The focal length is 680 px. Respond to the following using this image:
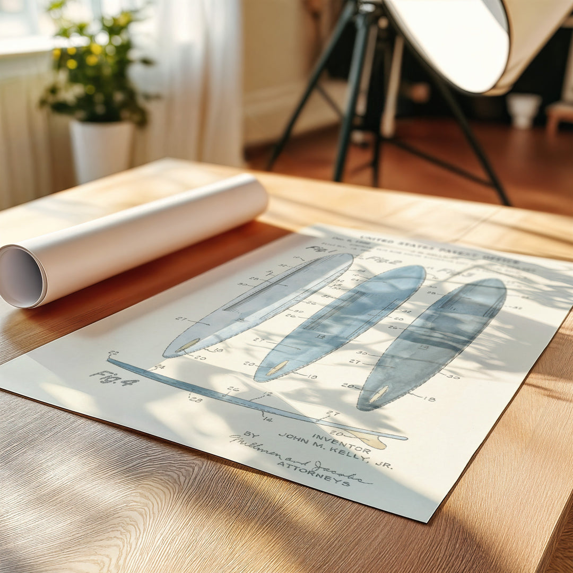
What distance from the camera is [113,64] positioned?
230 cm

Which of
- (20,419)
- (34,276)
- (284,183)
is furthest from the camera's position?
(284,183)

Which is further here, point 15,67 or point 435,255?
point 15,67

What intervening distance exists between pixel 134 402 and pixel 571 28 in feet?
13.1

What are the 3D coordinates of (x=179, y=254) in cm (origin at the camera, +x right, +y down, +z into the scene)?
(-14, -4, 90)

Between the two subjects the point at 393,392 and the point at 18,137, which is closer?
the point at 393,392

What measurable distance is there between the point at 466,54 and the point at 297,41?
118 inches

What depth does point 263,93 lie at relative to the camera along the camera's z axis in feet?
11.3

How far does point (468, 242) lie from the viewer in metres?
0.94

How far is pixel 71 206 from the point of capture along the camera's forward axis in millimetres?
1025

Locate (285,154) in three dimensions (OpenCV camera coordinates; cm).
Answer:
(0, -66, 338)

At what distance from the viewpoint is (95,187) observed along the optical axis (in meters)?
1.13

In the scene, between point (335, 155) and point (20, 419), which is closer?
point (20, 419)

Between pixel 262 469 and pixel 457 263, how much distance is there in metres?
0.47

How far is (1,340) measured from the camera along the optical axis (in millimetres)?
654

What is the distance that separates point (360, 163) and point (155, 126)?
41.0 inches

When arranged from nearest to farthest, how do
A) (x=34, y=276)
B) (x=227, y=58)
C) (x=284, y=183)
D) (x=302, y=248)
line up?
(x=34, y=276), (x=302, y=248), (x=284, y=183), (x=227, y=58)

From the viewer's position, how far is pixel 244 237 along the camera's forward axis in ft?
3.14

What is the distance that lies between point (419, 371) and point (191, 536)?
0.26m

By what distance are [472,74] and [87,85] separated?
5.86ft

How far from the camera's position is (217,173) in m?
1.24

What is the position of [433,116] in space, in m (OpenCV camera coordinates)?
(0.95, -1.09, 4.36)

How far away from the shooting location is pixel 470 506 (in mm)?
436
